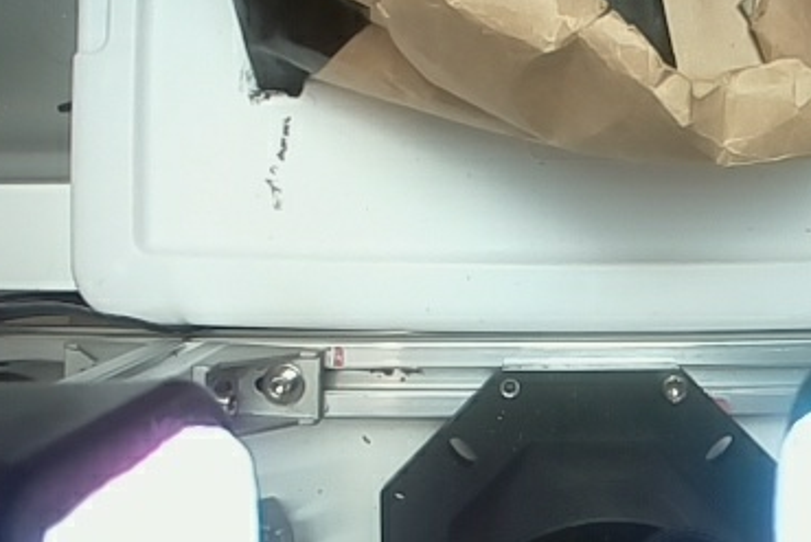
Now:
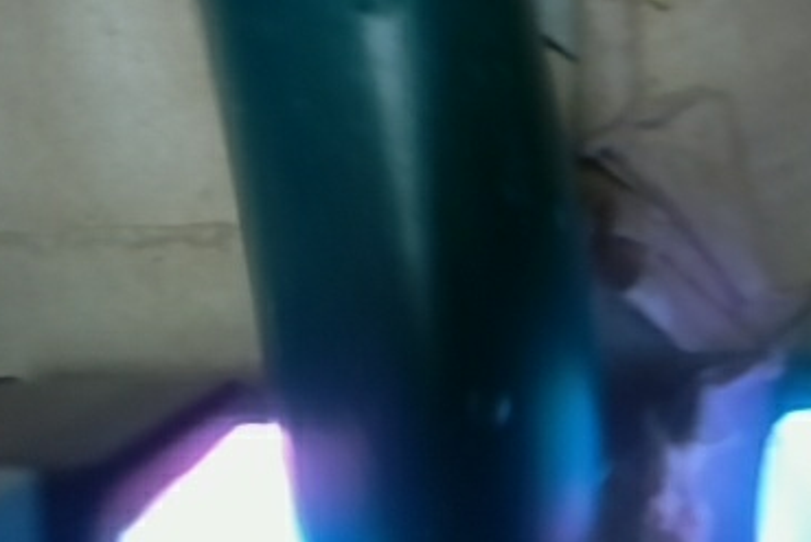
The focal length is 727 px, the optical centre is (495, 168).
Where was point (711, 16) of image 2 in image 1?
out of view
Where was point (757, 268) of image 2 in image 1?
out of view
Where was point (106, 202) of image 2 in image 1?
out of view
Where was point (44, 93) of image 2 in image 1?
out of view
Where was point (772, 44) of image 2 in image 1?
out of view
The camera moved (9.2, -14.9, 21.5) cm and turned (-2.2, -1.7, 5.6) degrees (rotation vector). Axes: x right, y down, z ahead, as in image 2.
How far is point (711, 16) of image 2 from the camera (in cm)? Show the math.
In image 1: out of view, so can't triangulate
Estimated depth ≈ 6.2 cm
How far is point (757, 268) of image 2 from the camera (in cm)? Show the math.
In image 1: out of view, so can't triangulate
Estimated depth ≈ 6.2 cm
